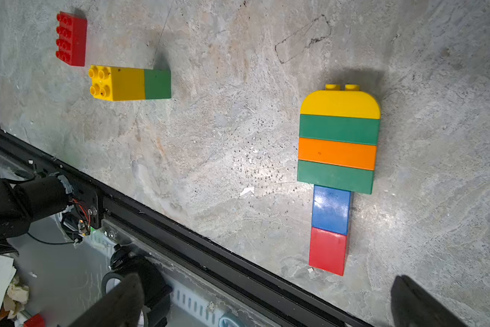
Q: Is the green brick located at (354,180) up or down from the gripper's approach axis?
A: Down.
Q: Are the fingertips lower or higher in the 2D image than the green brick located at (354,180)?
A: Lower.
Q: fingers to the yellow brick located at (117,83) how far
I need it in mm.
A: 246 mm.
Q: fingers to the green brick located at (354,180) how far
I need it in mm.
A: 137 mm.
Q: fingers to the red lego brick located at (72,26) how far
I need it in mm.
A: 428 mm.
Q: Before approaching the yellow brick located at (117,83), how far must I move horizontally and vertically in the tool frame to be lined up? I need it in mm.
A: Left by 151 mm, up by 29 mm.
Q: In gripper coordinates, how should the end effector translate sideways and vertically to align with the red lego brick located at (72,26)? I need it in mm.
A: Left by 272 mm, up by 74 mm.
